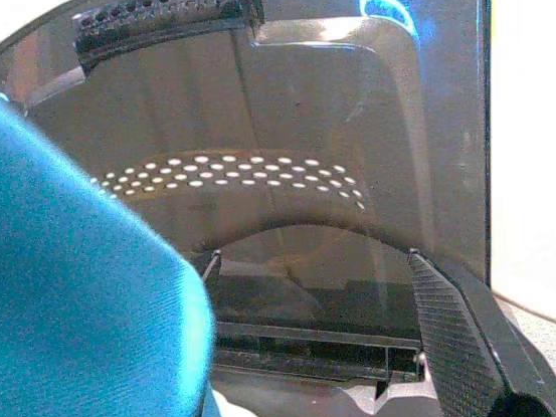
What's the depth to the spot at (488, 401)? Answer in m. Tell me briefly. I'd estimate 0.07m.
For the spot at (452, 416) and the spot at (444, 14), whose distance to the camera is larger? Tell me briefly. It would be the spot at (444, 14).
What's the depth to the spot at (138, 325)? Answer in m. Tell me briefly. Close to 0.07m.
Given 0.14m, is the spot at (7, 395) nearer the camera than that? yes
farther from camera: the spot at (84, 383) than the spot at (69, 27)? no
How far off is the spot at (7, 395) from the spot at (69, 27)? Answer in m. Tell me briefly. Roughly 0.30m.
Measure how far the spot at (138, 325) and the spot at (444, 14) are from each other. Answer in m. Tell me briefly. Around 0.22m, point to point.
